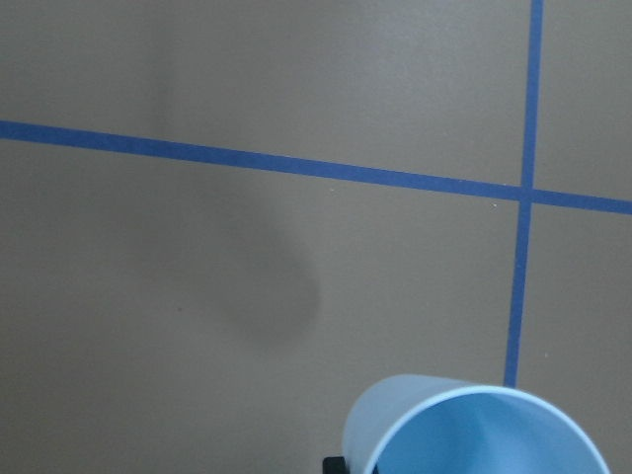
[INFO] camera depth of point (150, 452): 27.3 cm
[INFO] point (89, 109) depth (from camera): 26.5 cm
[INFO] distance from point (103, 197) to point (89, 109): 5.1 cm
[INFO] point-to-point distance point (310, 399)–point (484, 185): 18.6 cm
